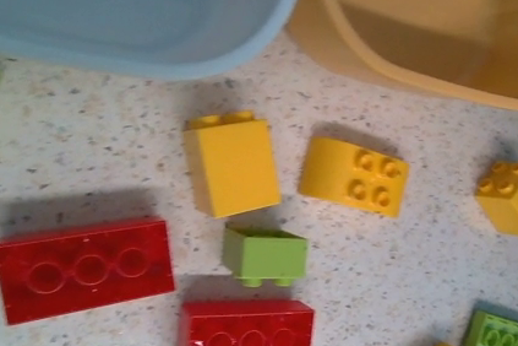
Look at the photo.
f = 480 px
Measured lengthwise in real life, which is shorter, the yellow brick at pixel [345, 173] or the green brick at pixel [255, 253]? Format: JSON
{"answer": "green brick"}
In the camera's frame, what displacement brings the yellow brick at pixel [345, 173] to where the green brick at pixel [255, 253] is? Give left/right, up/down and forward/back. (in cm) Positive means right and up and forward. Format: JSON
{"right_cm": -4.2, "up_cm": -3.9, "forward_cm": -3.1}
